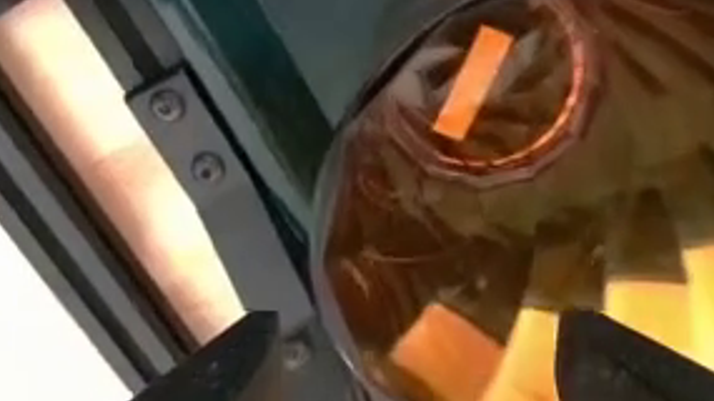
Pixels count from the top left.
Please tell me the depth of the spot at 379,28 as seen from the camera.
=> ~24.3 cm
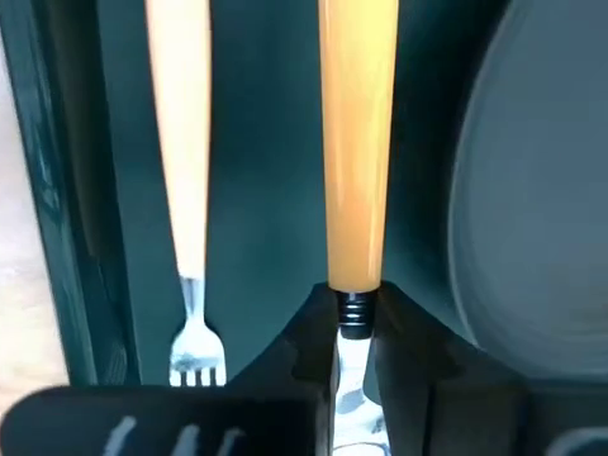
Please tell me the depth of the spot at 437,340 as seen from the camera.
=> ~7.2 cm
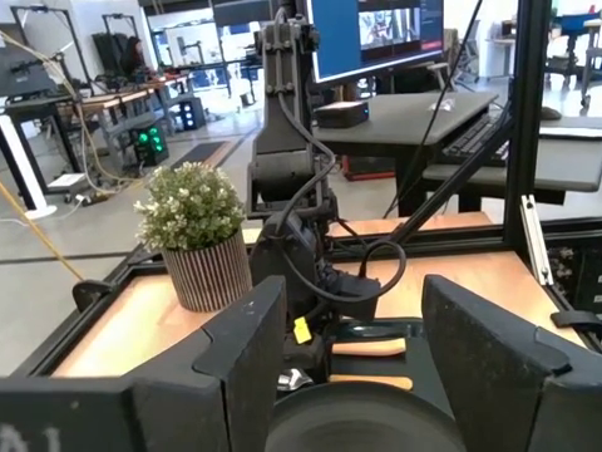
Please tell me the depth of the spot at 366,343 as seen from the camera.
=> ~56.6 cm
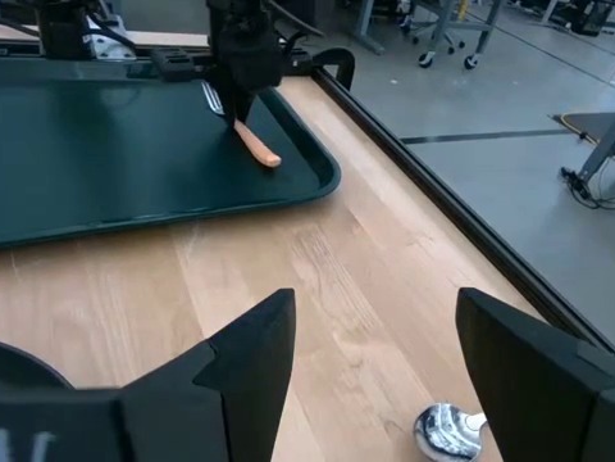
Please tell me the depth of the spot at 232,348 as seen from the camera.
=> ~7.1 cm
